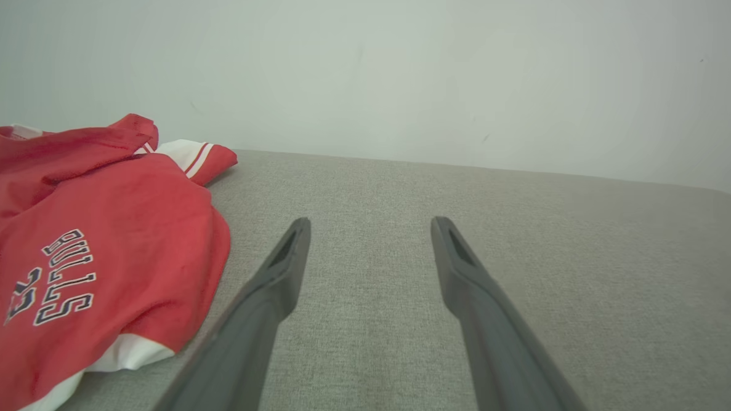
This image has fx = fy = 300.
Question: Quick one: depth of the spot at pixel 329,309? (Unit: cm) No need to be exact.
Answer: Approximately 22 cm.

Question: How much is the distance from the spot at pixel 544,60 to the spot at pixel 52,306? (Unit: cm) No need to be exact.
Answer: Approximately 74 cm.

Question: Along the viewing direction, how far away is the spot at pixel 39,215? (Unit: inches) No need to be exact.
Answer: Approximately 8 in.

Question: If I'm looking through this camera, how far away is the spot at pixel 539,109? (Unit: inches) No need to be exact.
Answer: Approximately 24 in.

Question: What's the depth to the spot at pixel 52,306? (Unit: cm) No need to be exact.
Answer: Approximately 16 cm.

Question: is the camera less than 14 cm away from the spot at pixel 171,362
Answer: No.

